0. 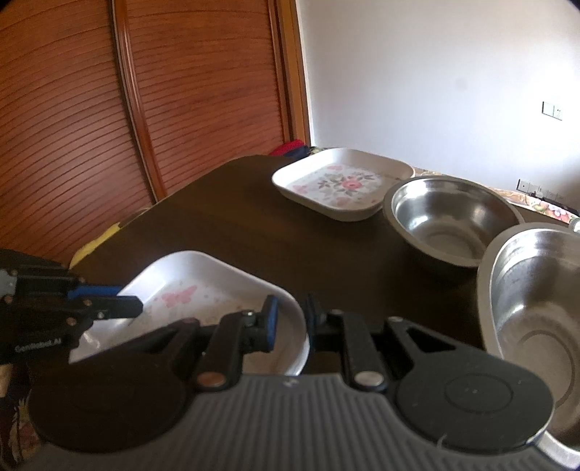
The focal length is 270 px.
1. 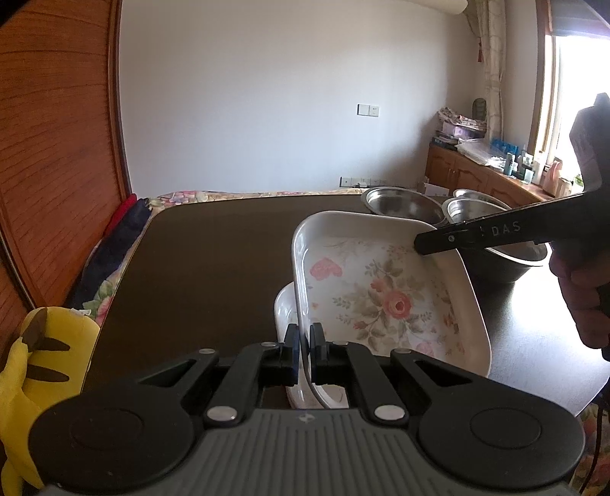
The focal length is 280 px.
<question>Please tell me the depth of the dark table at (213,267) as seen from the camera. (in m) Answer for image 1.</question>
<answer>Approximately 0.3 m</answer>
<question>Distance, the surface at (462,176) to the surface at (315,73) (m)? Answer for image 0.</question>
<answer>Approximately 1.3 m</answer>
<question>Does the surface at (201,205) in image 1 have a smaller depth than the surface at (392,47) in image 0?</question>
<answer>Yes</answer>
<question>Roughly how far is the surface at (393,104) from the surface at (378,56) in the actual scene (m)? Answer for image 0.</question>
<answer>Approximately 0.4 m</answer>
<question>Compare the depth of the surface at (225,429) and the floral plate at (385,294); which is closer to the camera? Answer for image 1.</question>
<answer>The surface at (225,429)</answer>
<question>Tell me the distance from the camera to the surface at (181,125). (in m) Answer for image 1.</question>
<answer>Approximately 1.6 m</answer>
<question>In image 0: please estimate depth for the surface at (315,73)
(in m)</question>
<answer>Approximately 1.8 m</answer>
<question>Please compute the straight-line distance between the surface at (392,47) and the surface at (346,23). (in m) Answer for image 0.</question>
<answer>Approximately 0.4 m</answer>
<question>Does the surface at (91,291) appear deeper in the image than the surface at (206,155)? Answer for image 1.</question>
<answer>No</answer>
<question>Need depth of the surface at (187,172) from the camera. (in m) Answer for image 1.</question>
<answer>Approximately 1.9 m</answer>
